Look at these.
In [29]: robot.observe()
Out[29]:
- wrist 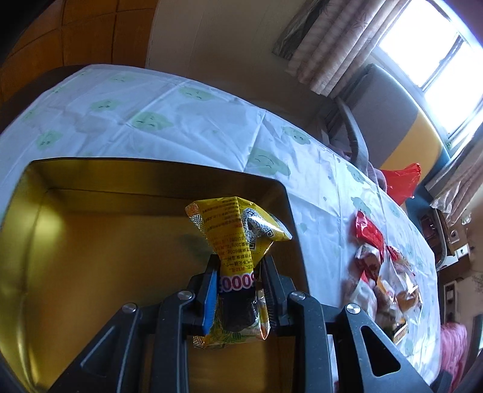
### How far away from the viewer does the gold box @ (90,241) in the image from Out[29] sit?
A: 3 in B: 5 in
B

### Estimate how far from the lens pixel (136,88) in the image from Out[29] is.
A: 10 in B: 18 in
A

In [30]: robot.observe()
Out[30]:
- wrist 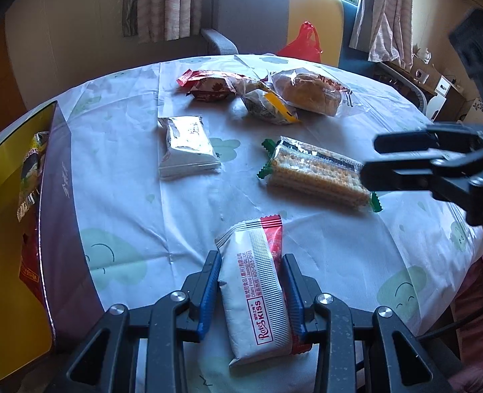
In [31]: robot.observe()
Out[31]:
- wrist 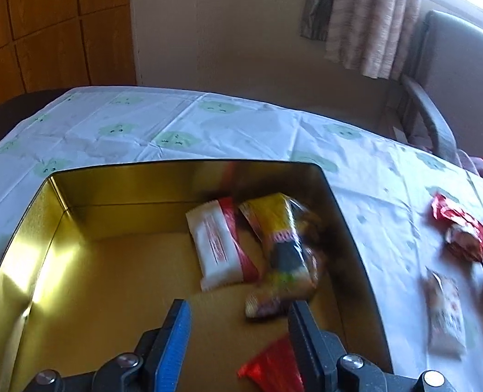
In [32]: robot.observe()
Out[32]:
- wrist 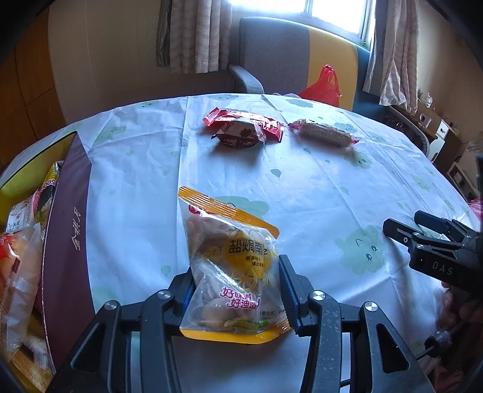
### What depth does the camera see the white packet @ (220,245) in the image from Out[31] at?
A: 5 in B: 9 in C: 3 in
B

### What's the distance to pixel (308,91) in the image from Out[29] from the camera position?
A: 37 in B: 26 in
A

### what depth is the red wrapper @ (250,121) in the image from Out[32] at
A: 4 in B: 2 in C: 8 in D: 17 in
C

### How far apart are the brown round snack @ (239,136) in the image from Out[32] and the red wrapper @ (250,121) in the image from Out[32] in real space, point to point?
1 in

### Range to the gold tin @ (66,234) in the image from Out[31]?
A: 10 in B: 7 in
A

